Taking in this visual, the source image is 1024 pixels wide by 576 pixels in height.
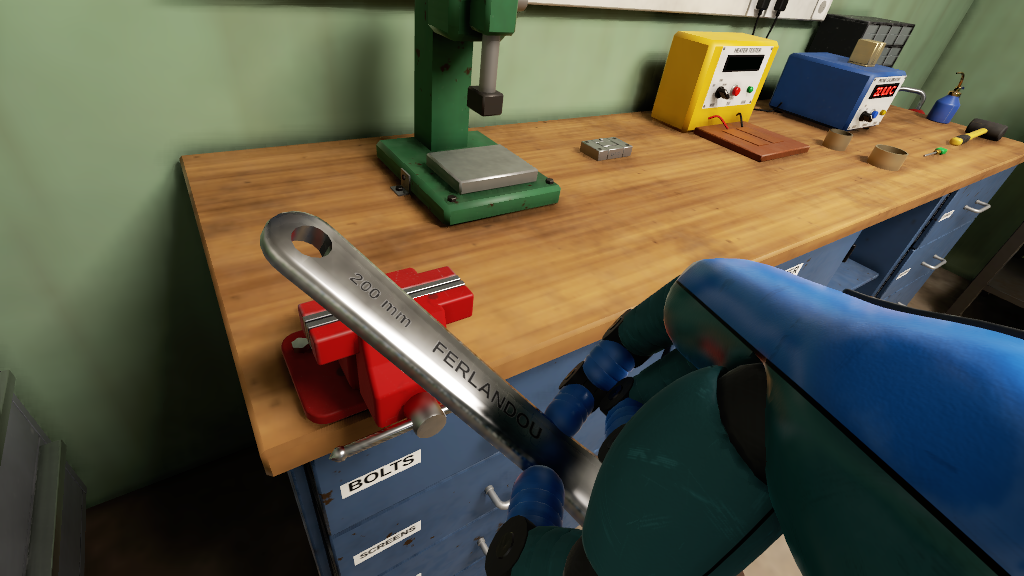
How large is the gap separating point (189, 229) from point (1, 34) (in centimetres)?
38.2

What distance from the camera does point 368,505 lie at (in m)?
0.594

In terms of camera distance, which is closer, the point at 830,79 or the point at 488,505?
the point at 488,505

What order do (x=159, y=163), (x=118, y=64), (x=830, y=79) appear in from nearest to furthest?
(x=118, y=64)
(x=159, y=163)
(x=830, y=79)

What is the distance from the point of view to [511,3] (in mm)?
687

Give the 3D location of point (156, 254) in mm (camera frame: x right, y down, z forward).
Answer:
(-719, -68, 951)

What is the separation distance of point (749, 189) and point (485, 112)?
648mm

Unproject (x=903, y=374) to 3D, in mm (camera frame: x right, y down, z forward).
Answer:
(48, 11, 58)

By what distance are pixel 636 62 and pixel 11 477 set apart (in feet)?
5.500

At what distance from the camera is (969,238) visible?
2.655 metres

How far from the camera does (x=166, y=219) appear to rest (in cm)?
92.6

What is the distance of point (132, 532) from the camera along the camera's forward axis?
1155 mm

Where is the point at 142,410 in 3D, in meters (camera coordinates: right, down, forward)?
(-0.882, 0.292, 1.123)

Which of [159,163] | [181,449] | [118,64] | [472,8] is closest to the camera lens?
[472,8]

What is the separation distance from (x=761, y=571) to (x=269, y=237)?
5.068 feet

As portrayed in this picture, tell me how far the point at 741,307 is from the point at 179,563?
146.8 centimetres

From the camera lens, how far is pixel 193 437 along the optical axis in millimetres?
1246

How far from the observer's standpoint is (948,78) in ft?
8.400

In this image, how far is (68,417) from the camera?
103.5 cm

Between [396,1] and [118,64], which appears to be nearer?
[118,64]

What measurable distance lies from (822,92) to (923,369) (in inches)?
73.70

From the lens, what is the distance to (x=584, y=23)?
120.7cm

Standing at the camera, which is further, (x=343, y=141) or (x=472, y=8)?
(x=343, y=141)
